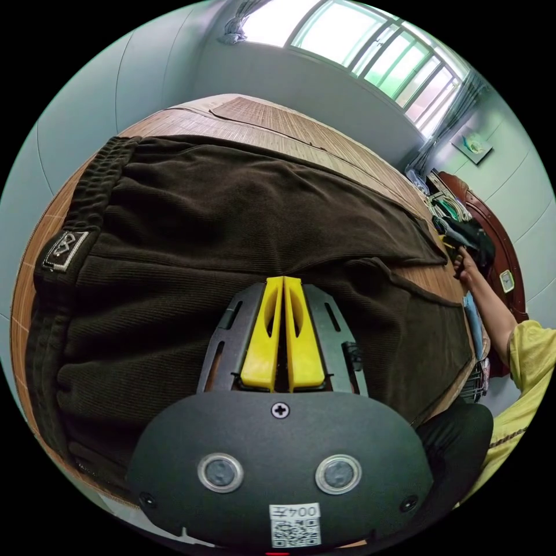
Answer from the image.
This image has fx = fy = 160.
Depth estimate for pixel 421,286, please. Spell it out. Twenty-eight centimetres
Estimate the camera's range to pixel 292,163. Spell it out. Twenty-six centimetres
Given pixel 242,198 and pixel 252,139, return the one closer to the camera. Pixel 242,198
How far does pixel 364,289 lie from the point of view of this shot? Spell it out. Eighteen centimetres
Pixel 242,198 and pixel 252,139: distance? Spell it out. Twenty-five centimetres
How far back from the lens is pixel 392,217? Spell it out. Thirty-two centimetres
